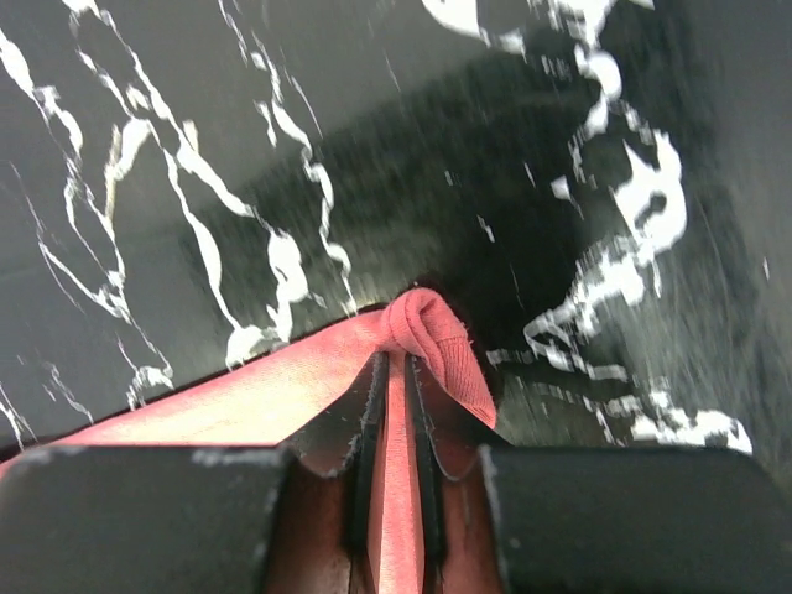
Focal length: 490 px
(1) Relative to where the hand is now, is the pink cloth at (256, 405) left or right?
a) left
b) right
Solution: a)
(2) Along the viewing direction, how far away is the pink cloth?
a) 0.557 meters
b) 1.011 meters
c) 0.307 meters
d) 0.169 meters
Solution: d)
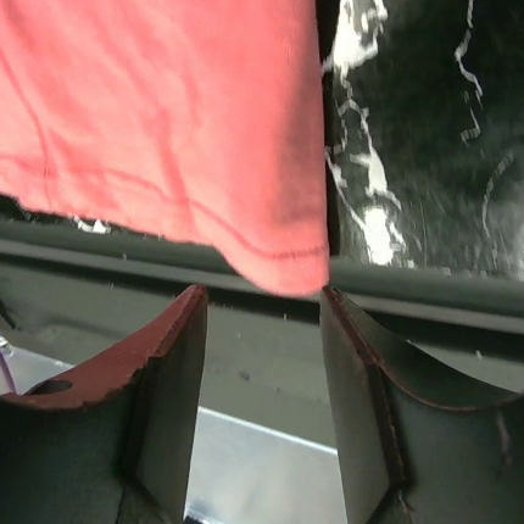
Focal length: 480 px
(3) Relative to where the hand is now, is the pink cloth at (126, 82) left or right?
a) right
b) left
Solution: b)
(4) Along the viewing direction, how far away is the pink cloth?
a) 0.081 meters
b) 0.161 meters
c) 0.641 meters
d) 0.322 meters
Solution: b)
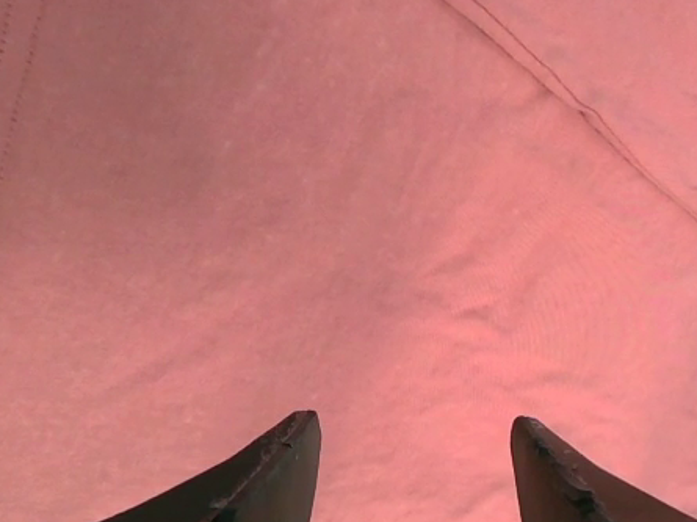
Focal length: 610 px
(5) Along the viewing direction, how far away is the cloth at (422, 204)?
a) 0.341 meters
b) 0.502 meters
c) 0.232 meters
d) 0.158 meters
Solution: c)
